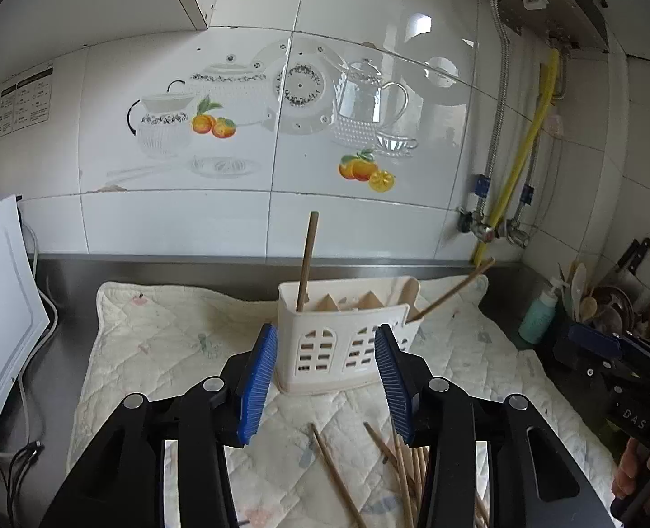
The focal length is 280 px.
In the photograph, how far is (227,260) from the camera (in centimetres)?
42.3

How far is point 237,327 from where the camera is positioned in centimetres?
44.3

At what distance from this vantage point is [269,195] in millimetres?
408

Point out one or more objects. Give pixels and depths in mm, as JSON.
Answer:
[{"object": "yellow hose", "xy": [522, 148], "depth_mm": 406}, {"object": "quilted mat", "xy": [164, 352], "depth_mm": 358}, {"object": "teal pump bottle", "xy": [538, 314], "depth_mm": 486}, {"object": "white plastic utensil holder", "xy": [346, 343], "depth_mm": 322}]

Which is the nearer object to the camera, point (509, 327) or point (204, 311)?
point (204, 311)

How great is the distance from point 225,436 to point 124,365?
381 millimetres

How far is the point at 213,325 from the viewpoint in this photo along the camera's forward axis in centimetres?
42.8

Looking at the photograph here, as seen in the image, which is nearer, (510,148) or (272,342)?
(272,342)

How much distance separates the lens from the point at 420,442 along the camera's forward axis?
6.4cm

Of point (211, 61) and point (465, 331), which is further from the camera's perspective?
point (465, 331)

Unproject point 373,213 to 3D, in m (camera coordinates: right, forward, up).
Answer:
(0.083, 0.465, 0.087)

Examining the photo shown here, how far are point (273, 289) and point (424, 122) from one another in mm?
382

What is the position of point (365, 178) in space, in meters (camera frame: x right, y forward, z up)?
(0.065, 0.432, 0.137)

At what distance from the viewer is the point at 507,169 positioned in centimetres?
48.9

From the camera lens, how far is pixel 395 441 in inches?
11.10

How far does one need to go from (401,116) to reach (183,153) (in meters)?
0.34

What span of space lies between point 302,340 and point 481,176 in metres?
0.43

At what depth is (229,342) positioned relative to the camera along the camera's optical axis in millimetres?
410
